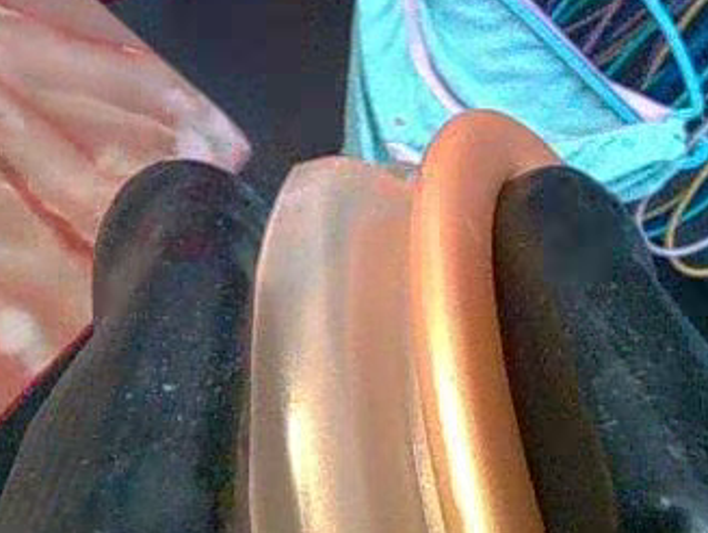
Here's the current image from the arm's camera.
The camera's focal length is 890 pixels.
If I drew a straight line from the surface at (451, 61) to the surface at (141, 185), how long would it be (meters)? Straight line: 0.428 m.
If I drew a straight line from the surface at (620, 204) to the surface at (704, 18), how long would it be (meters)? Straight line: 0.449 m.
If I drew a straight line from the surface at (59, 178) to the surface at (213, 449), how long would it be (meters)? Straight line: 0.243 m.
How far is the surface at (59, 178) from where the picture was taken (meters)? It's 0.286 m away.
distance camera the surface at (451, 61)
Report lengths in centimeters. Estimated at 50.5 cm.
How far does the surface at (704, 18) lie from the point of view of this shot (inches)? Roughly 19.2 in from the viewpoint.
